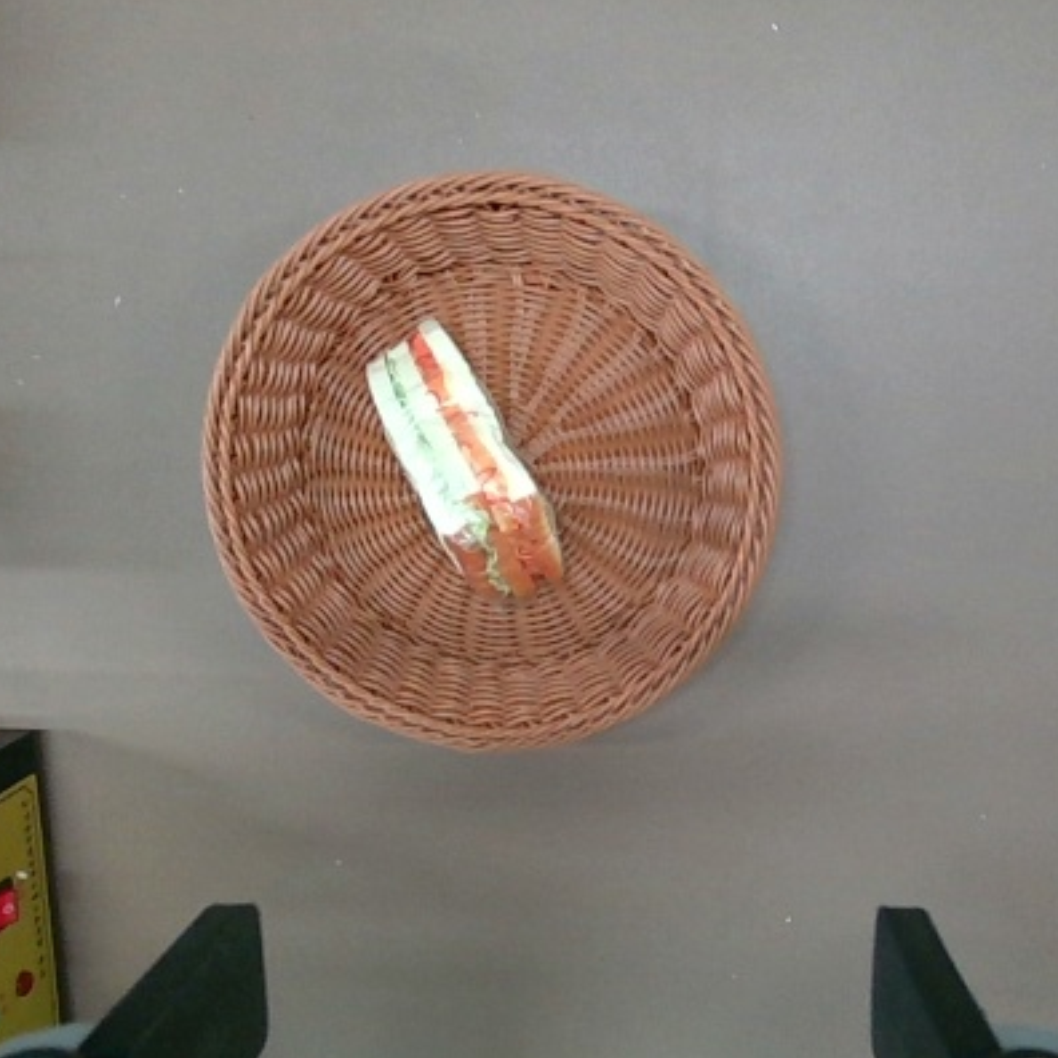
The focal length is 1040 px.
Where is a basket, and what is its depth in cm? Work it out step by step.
Location: (613, 356)
Edges: (491, 174), (491, 749)
Span in the image = 749 - 174 = 575 px
True span ~ 29.1 cm
Distance = focal length * true span / span in the image = 1040 * 29.1 / 575 = 52.6 cm
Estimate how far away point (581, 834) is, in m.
0.622
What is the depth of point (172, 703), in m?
0.607
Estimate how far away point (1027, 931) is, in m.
0.634
